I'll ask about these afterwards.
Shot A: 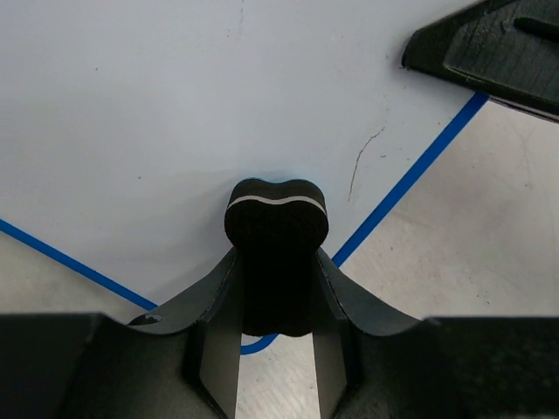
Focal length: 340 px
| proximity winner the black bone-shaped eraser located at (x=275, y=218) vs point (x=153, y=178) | the black bone-shaped eraser located at (x=275, y=218) |
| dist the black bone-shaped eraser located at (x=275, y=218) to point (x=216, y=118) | 5.6 cm |
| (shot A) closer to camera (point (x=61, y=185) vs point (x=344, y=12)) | point (x=344, y=12) |
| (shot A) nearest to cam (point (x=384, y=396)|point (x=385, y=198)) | point (x=384, y=396) |
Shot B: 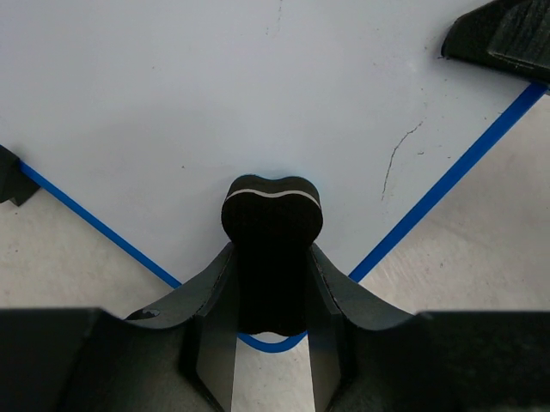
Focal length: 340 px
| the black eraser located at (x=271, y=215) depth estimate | 12.4 cm |
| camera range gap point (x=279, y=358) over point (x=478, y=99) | 7.6 cm |
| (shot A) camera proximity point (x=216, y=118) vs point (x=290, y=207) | point (x=290, y=207) |
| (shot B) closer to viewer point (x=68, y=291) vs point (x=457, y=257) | point (x=68, y=291) |
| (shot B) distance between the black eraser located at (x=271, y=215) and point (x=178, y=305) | 5.4 cm |
